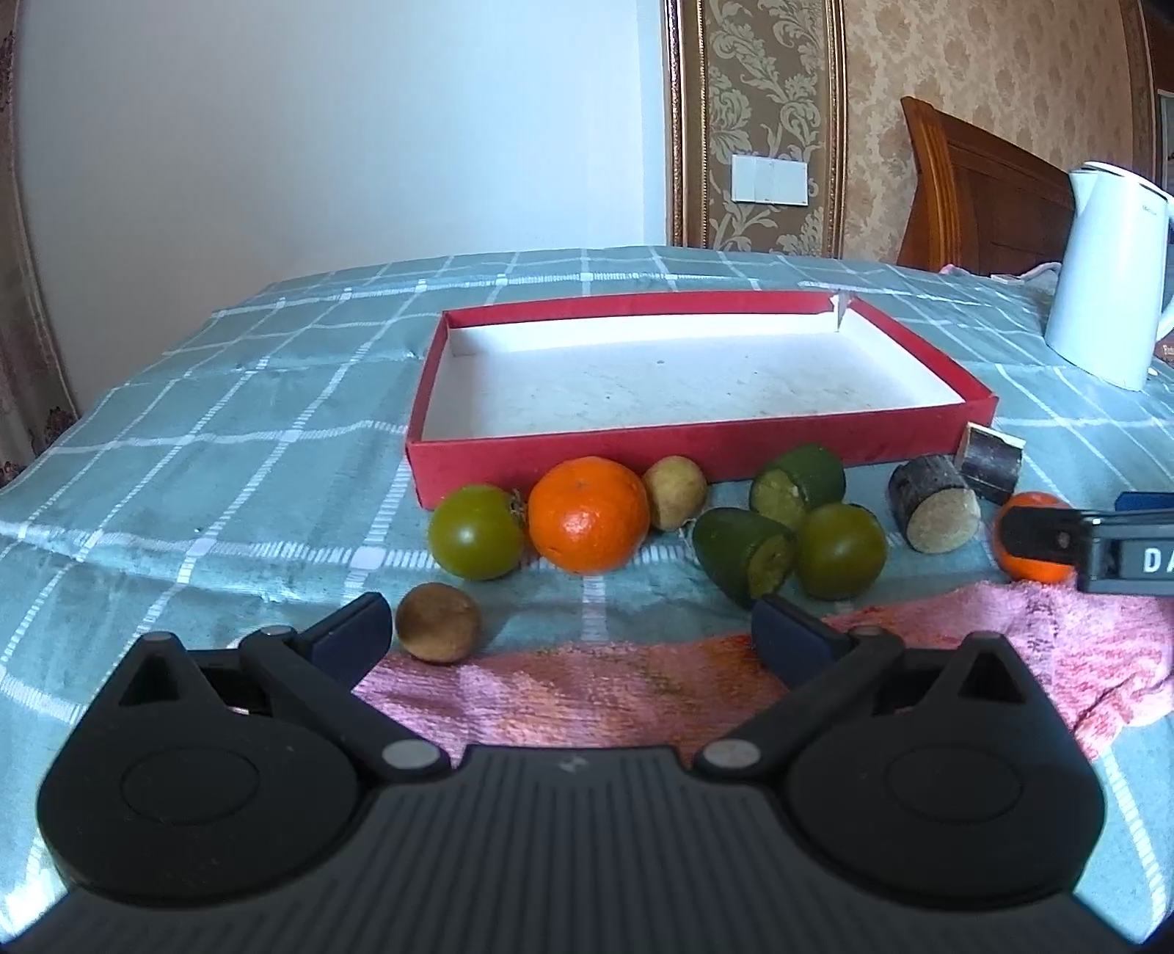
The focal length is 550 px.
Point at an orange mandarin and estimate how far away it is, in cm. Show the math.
Pixel: (589, 514)
Edges: (527, 515), (650, 515)
Apparent size = 650 - 527 = 123 px
Physical size ≈ 4.3 cm
Distance from the camera = focal length * physical size / apparent size = 550 * 4.3 / 123 = 19.2 cm
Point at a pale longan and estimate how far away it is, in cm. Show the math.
Pixel: (676, 492)
Edges: (670, 456), (683, 525)
Apparent size = sqrt((683 - 670)^2 + (525 - 456)^2) = 70 px
Physical size ≈ 2.8 cm
Distance from the camera = focal length * physical size / apparent size = 550 * 2.8 / 70 = 22.0 cm
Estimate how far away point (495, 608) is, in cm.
18.3
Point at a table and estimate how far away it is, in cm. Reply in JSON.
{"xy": [221, 441], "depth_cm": 29.5}
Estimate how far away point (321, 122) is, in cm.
70.8
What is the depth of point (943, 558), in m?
0.19
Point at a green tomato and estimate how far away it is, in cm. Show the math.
Pixel: (478, 533)
Edges: (467, 485), (485, 581)
Apparent size = sqrt((485 - 467)^2 + (581 - 485)^2) = 98 px
Physical size ≈ 3.4 cm
Distance from the camera = focal length * physical size / apparent size = 550 * 3.4 / 98 = 19.1 cm
